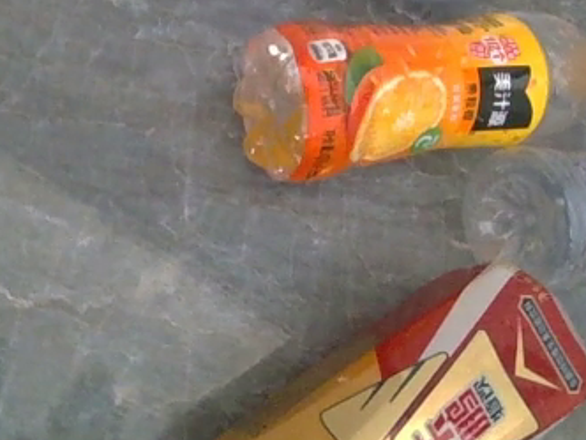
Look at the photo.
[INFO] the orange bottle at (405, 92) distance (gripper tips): 19.3 cm
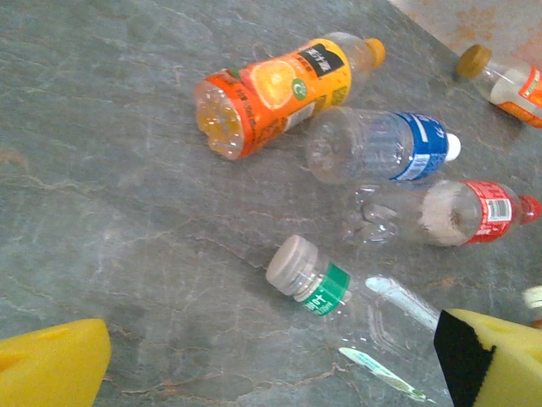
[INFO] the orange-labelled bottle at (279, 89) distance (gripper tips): 19.3 cm
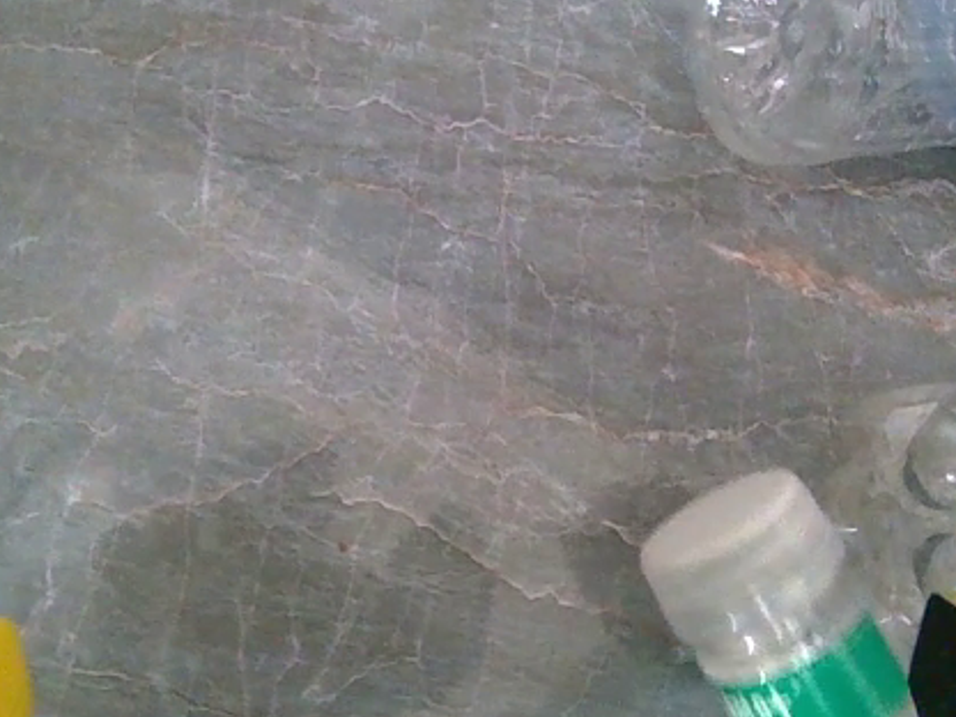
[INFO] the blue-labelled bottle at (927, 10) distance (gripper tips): 17.5 cm
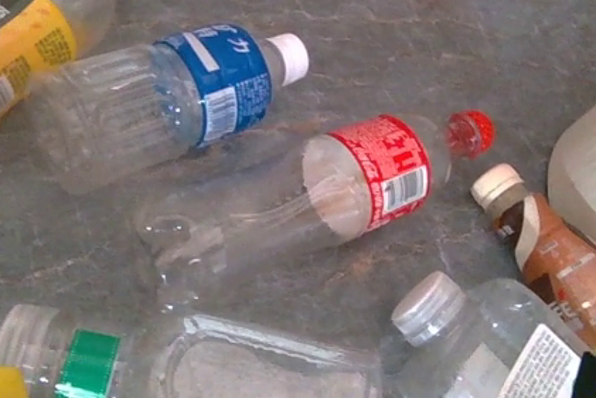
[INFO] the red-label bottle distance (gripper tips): 19.9 cm
